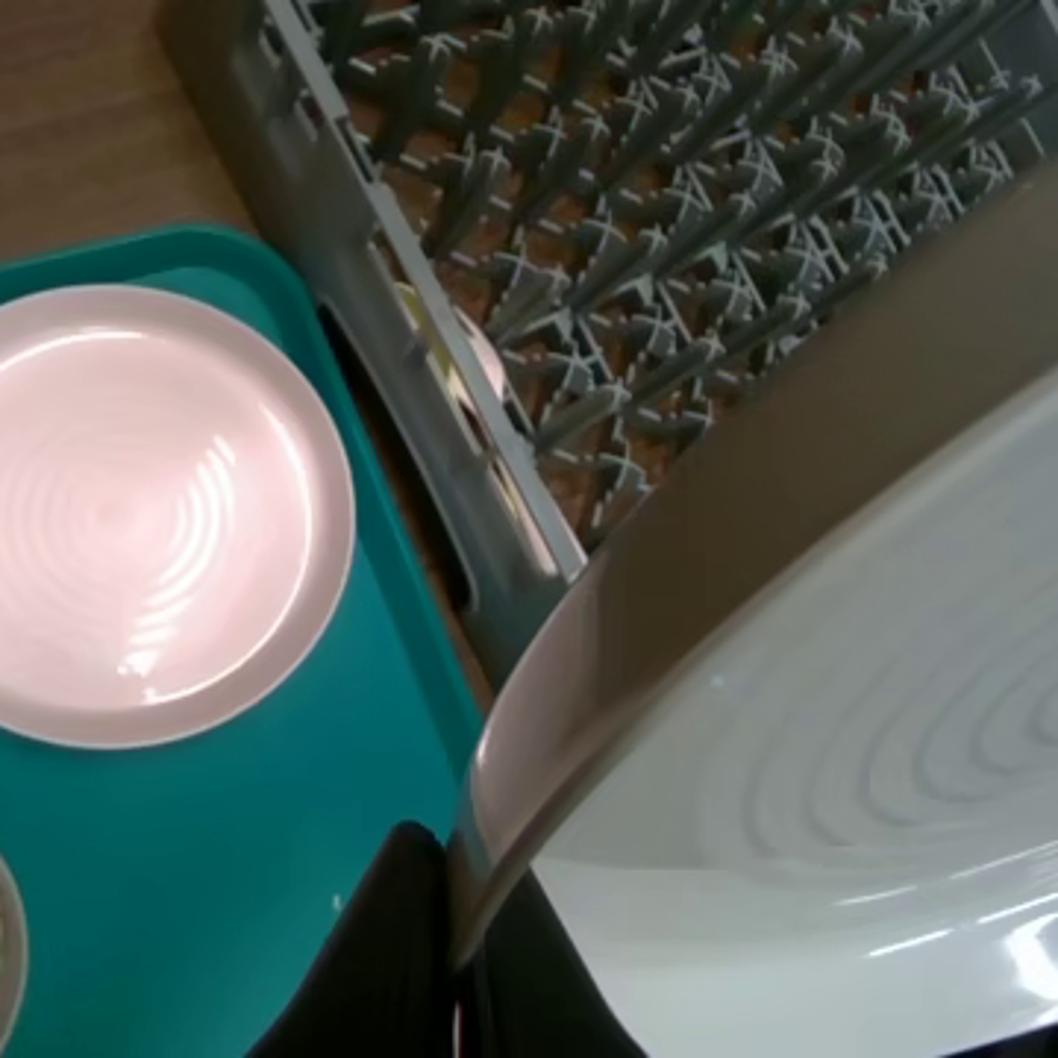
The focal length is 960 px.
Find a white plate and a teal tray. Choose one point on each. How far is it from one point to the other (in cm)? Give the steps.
White plate: at (110, 568), depth ~ 38.6 cm
Teal tray: at (189, 847), depth ~ 37.8 cm
Gap across the image ~ 11.6 cm
Depth gap = 38.6 - 37.8 = 0.8 cm
Straight-line distance = sqrt(gap across the image**2 + depth gap**2) = sqrt(11.6**2 + 0.8**2) = 11.6 cm
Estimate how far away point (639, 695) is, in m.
0.060
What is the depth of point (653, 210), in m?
0.495
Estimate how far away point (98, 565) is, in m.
0.384
